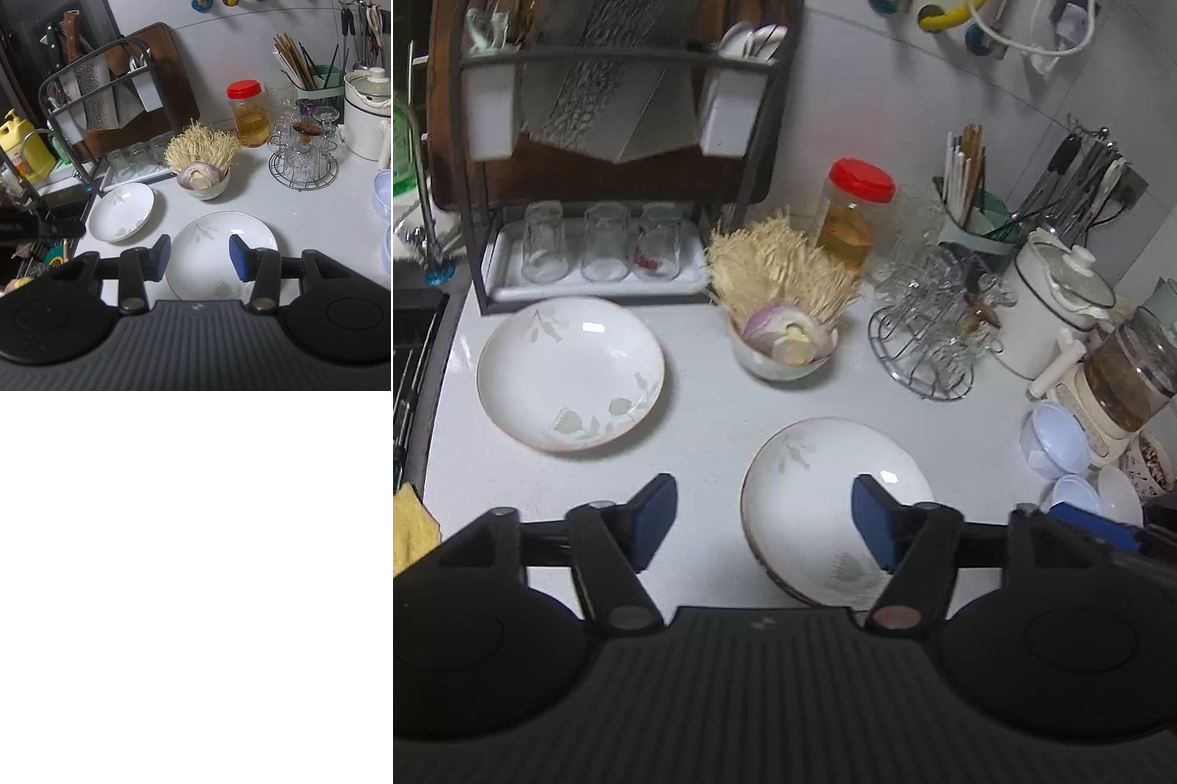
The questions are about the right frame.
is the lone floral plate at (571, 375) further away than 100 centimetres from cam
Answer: No
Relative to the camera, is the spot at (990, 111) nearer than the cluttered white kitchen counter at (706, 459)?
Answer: No
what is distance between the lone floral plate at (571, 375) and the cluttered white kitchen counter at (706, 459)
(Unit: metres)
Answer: 0.159 metres
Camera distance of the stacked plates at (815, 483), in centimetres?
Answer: 42.0 centimetres
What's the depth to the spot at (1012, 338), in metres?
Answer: 0.627 metres
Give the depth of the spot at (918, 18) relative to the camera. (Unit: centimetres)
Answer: 41.0 centimetres
